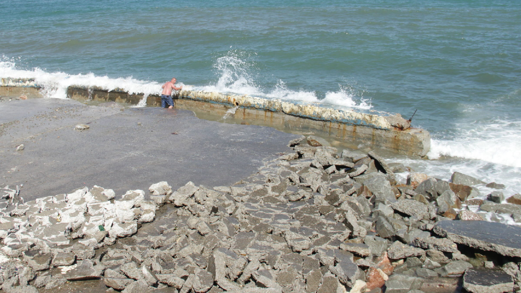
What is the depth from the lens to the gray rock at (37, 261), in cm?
473.4
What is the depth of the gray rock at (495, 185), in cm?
707.8
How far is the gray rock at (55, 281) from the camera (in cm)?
446.5
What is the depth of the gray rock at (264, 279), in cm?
429.7
